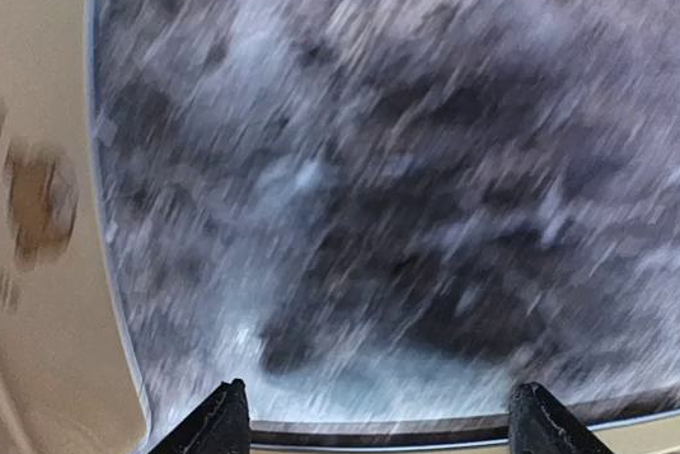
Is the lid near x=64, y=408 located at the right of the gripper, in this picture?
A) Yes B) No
B) No
